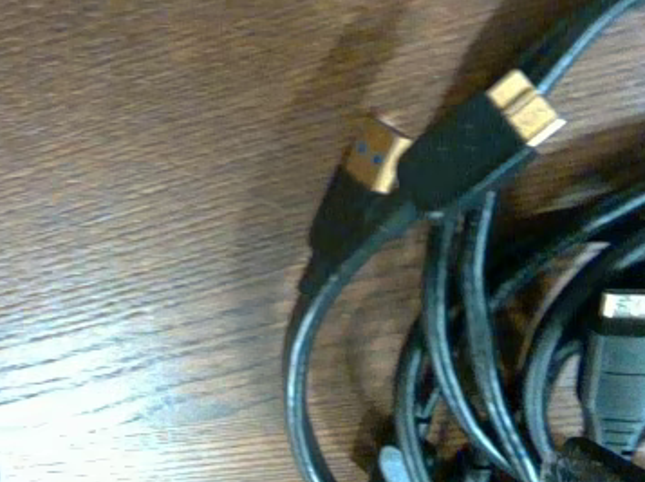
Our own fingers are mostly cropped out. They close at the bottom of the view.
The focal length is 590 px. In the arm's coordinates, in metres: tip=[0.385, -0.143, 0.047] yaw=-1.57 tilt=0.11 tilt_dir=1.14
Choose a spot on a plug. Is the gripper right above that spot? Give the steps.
Plug: at (631, 331)
Going straight down, the gripper lands at: (299, 327)
Error right in the picture: about 0.065 m
Error up in the picture: about 0.011 m
Picture right, in the arm's axes = (cos(yaw), sin(yaw)) = (cos(-1.57), sin(-1.57)) = (0.001, -1.000)
Picture up, in the arm's axes = (-sin(yaw), cos(yaw)) = (1.000, 0.001)
Move = error right * picture right + error up * picture up = 0.065 * (0.001, -1.000) + 0.011 * (1.000, 0.001) = (0.011, -0.065) m
Goal = tip + move = (0.385, -0.143) + (0.011, -0.065) = (0.396, -0.208) m
Distance to move = sqrt(0.011^2 + (-0.065)^2) = 0.066 m
Lined up (within 0.02 m)? 0.066 >= 0.02, so no
